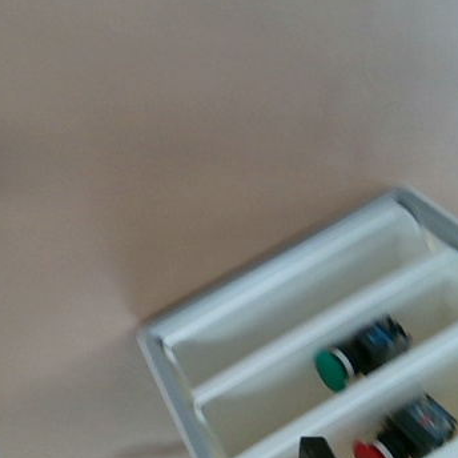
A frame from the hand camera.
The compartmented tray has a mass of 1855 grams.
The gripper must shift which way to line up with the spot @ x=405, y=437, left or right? right
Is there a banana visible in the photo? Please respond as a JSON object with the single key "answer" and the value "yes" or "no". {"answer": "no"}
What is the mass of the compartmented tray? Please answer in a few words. 1855 grams
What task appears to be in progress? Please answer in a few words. Sorting small bottles in a compartmented tray
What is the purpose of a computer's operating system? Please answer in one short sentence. It manages the computer's hardware and provides services for programs.
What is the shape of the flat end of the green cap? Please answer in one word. Round
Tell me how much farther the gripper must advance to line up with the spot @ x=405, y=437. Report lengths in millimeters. 232
